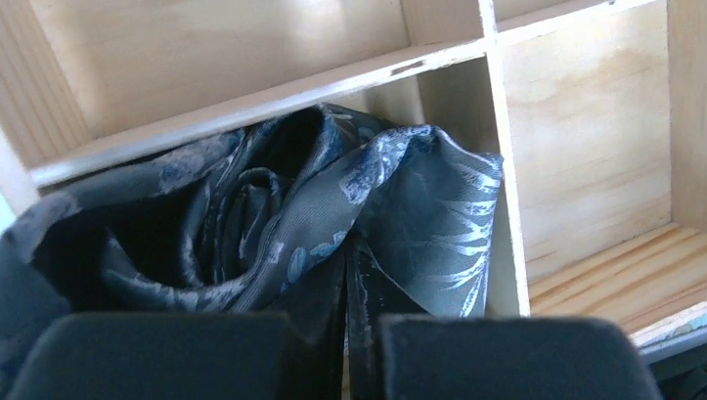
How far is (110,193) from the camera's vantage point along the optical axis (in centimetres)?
8.1

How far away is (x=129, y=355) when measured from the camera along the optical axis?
32 mm

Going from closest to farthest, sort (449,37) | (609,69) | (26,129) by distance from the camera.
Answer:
(26,129), (449,37), (609,69)

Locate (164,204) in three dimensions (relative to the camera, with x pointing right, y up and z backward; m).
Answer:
(-0.040, -0.001, -0.090)

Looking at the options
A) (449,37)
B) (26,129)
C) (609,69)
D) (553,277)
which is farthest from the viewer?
(553,277)

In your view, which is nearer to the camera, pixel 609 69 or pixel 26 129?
pixel 26 129

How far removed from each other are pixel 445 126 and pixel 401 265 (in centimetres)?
4.5

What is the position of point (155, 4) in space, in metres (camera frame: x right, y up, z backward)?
(-0.055, 0.055, -0.116)

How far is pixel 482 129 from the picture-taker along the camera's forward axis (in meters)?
0.108

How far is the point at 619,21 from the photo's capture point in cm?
16.2

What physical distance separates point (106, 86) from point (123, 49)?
1.2 cm

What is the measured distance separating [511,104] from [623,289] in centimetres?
8.7

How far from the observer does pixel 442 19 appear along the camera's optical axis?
0.361 ft

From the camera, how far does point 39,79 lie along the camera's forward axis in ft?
0.331

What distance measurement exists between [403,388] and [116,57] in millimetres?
123

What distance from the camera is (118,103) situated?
12.0 cm

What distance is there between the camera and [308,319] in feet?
0.252

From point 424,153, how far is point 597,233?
12.8cm

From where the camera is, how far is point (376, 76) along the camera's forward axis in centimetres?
9.1

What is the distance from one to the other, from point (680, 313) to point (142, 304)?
0.173m

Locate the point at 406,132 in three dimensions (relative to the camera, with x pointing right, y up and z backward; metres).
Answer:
(0.013, 0.016, -0.102)

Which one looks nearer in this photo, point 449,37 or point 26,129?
point 26,129

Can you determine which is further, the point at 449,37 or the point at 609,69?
the point at 609,69
